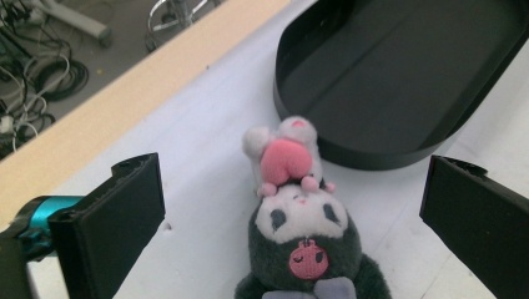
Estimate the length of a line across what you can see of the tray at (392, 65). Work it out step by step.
True size ≈ 17.8 cm
Edges: (275, 84), (493, 84)
Size in the image = 493 − 275 = 218 px
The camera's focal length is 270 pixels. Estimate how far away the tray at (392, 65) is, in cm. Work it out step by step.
Depth = focal length × true size / size in the image = 270 × 17.8 / 218 = 22.0 cm
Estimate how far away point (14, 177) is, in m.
0.244
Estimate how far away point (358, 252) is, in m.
0.139
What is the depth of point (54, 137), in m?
0.261
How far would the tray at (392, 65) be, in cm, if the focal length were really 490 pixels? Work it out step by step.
Depth = focal length × true size / size in the image = 490 × 17.8 / 218 = 40.0 cm
